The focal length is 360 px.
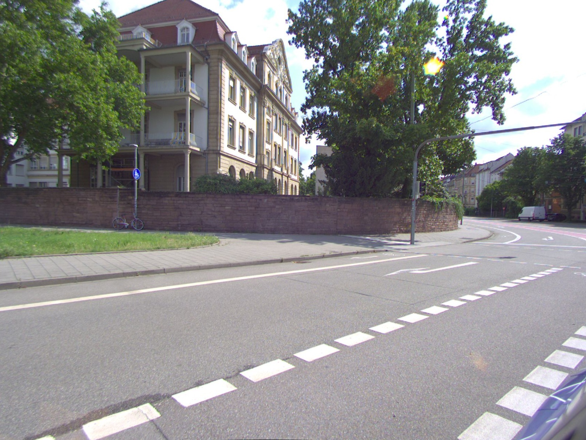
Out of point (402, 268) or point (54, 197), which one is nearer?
point (402, 268)

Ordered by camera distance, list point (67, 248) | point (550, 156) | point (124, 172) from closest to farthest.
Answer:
point (67, 248), point (124, 172), point (550, 156)

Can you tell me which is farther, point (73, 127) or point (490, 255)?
point (73, 127)

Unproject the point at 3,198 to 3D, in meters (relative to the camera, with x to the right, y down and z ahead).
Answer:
(-18.25, -1.27, 21.79)

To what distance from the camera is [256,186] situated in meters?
21.6

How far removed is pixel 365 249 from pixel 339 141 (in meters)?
11.8

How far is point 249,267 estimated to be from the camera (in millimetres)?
10089

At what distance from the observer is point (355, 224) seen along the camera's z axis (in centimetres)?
2343

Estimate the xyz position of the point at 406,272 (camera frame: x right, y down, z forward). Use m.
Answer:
(2.97, 1.33, 9.79)

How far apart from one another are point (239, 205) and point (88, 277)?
524 inches

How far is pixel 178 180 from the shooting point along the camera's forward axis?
111ft

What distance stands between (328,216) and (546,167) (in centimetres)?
6381

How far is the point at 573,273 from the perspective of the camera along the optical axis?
393 inches

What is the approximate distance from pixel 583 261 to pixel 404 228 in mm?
13293

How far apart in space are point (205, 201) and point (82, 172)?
22.4m

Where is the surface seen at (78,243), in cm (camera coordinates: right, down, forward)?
(-712, 76, 1167)

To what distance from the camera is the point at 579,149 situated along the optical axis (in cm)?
6343

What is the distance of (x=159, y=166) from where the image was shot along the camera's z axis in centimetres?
3366

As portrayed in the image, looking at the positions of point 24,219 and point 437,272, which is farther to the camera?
point 24,219

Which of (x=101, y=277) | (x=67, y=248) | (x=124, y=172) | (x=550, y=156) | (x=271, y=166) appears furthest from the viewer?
(x=550, y=156)

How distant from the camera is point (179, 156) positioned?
33.2 metres

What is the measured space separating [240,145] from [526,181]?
67.9 m

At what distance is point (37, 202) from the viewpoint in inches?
836
